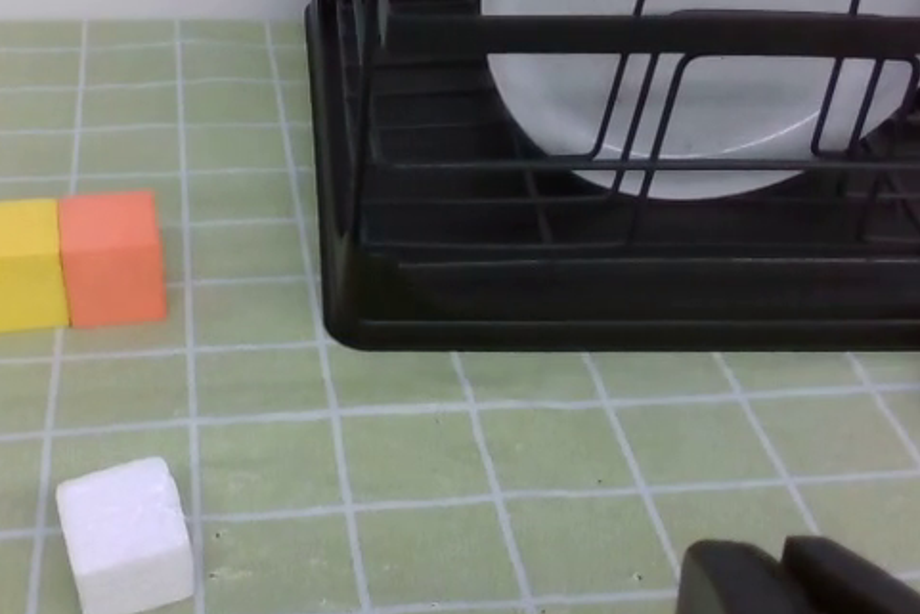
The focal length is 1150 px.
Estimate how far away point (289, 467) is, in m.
0.406
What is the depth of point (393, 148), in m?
0.537
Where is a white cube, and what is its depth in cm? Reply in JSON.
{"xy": [125, 536], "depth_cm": 34.4}
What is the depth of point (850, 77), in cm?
47.8
